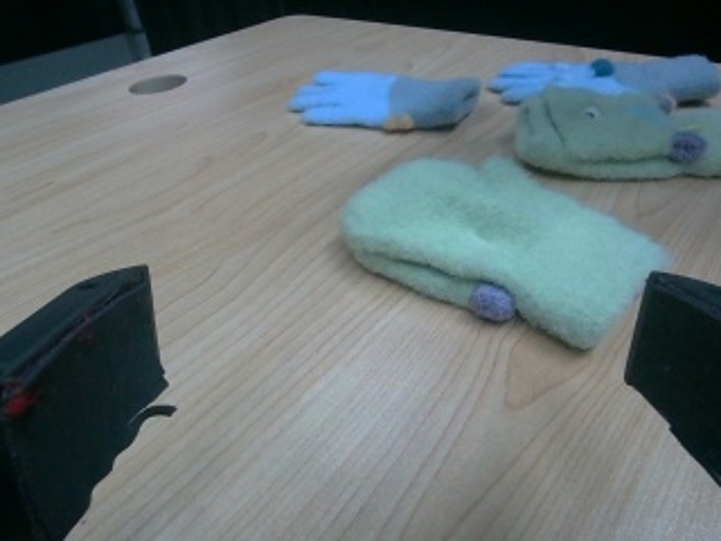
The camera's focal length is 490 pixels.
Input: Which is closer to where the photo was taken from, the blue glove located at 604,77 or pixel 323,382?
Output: pixel 323,382
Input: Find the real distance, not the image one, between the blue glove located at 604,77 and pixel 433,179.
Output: ~20.7 cm
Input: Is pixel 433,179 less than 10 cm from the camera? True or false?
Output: false
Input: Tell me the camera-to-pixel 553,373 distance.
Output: ~15.9 cm
